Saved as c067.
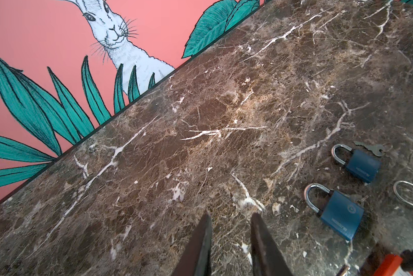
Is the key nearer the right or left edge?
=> right
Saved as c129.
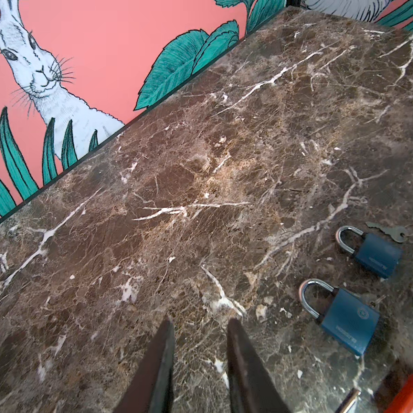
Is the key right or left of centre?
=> right
